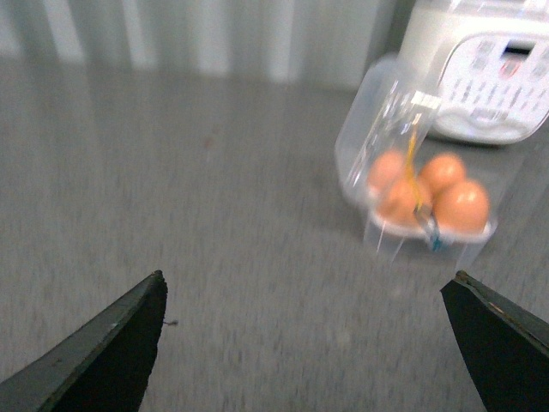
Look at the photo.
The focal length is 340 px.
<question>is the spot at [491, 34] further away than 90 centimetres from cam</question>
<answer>nope</answer>
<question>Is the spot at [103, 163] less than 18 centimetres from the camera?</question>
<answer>nope</answer>
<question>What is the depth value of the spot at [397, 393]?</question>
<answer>18.4 centimetres from the camera.</answer>
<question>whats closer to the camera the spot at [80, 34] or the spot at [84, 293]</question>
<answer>Going with the spot at [84, 293].</answer>
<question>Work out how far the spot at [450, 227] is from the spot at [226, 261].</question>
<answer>My estimate is 17.2 centimetres.</answer>
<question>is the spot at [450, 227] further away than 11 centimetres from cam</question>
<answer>yep</answer>
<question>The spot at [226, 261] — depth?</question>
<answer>Approximately 26.0 centimetres.</answer>
